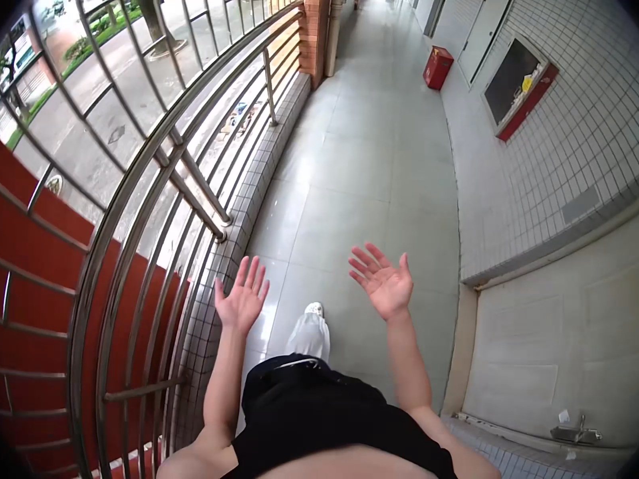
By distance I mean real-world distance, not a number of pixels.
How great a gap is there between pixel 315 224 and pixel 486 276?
120.1 centimetres

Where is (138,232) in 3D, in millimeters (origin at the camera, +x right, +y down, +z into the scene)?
(-605, -22, 656)

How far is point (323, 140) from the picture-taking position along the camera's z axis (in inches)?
75.61

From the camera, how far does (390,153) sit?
1.930 meters

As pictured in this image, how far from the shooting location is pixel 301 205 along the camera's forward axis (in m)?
1.745

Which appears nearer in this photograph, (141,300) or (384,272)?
(384,272)

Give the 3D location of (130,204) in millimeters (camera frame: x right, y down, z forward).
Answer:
(-2108, -384, 2116)

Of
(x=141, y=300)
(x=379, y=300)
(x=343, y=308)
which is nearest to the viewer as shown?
(x=379, y=300)

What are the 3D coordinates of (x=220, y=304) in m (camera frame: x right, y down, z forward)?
(-0.193, 0.127, 0.439)

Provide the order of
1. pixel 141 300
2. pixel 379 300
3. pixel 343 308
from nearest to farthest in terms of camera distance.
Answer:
pixel 379 300, pixel 141 300, pixel 343 308

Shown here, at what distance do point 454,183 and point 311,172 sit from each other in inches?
47.07

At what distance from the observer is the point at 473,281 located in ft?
4.638

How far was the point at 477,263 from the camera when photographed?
135.0 cm

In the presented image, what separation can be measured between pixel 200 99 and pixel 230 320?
34.18 inches

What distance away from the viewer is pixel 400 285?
415mm

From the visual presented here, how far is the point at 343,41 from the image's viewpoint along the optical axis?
3.074m

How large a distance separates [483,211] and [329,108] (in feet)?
5.286

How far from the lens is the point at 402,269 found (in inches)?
16.61

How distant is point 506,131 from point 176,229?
95.27 inches

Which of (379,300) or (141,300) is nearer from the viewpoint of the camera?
(379,300)

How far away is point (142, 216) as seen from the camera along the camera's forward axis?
67.1cm

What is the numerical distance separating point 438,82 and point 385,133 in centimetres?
122.9
